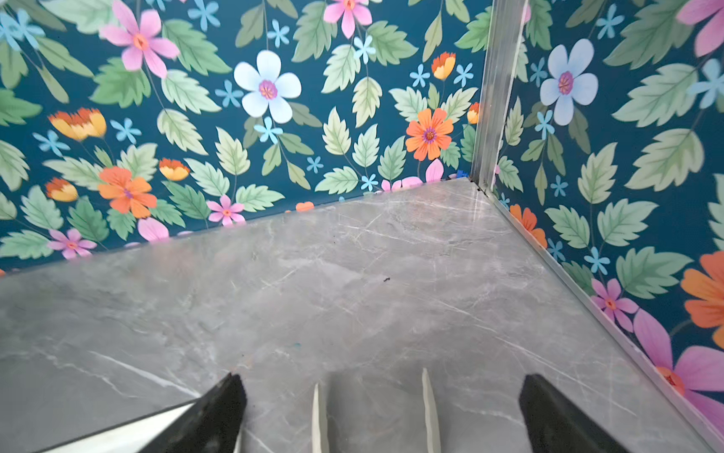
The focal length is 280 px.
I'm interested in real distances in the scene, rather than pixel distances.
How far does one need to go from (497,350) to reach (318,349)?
0.184m

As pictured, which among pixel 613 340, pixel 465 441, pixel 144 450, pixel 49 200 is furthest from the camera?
pixel 49 200

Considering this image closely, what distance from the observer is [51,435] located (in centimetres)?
28.2

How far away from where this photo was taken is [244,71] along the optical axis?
15.70 inches

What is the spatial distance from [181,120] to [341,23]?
0.846ft

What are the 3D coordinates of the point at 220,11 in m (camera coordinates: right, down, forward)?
(-0.172, -0.247, 0.361)

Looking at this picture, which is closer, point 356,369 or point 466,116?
point 356,369

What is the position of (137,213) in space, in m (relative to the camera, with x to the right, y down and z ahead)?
(-0.363, -0.020, 0.486)

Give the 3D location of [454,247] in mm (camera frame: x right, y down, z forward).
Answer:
(130, 27, 383)

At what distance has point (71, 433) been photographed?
0.280 meters

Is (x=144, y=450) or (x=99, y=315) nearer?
(x=144, y=450)

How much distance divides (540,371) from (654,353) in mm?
153

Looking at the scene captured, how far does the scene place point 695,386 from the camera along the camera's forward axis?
0.249 m

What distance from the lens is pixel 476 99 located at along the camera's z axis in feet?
1.532

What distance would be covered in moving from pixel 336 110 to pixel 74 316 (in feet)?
1.417

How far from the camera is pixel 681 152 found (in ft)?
0.750

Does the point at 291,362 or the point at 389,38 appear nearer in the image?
the point at 291,362

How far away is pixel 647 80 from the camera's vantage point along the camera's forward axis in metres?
0.244

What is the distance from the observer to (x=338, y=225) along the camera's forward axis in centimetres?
45.2

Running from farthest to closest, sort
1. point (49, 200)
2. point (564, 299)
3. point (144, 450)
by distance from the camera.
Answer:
point (49, 200) → point (564, 299) → point (144, 450)

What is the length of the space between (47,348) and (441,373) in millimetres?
452

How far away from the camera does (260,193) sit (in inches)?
19.67

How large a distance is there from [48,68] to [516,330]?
614 mm
